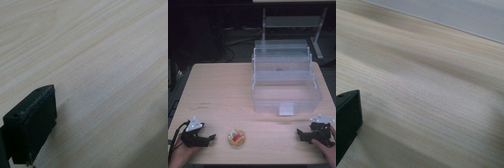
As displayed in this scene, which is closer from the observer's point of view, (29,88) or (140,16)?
(29,88)

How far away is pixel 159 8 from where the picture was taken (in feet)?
0.487

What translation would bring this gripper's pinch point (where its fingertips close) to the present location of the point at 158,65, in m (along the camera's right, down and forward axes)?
(0.036, -0.023, 0.006)

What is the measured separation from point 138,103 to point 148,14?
97mm

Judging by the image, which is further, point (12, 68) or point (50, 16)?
point (50, 16)

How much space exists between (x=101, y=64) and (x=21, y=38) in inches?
3.13

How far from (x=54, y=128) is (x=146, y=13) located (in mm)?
137

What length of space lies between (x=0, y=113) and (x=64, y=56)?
63mm

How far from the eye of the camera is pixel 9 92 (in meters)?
0.121

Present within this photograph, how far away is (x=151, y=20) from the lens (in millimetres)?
141

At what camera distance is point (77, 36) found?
5.55 inches

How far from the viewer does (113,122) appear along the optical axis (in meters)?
0.100

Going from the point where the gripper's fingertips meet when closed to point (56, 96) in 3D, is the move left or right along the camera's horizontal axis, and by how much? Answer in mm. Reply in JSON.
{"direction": "left", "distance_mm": 44}

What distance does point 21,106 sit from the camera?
71 mm

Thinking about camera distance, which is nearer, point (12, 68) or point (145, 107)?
point (145, 107)

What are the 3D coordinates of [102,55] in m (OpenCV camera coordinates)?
(0.016, -0.024, 0.128)

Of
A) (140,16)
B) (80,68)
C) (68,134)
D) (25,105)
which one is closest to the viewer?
(25,105)

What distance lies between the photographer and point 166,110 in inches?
3.90

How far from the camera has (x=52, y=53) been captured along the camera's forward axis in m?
0.134

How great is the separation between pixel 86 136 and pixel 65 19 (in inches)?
4.49

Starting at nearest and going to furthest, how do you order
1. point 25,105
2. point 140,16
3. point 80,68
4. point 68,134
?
point 25,105 → point 68,134 → point 80,68 → point 140,16

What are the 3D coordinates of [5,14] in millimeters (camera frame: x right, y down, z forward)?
(-80, -71, 166)

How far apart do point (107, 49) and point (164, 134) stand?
0.080 m

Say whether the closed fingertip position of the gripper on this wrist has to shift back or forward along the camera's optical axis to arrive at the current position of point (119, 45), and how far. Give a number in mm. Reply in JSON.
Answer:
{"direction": "forward", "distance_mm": 20}

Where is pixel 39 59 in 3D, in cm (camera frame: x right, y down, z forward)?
(-3.7, -2.1, 13.3)

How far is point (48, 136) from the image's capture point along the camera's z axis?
0.102 metres

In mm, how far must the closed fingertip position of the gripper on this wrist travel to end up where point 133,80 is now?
17
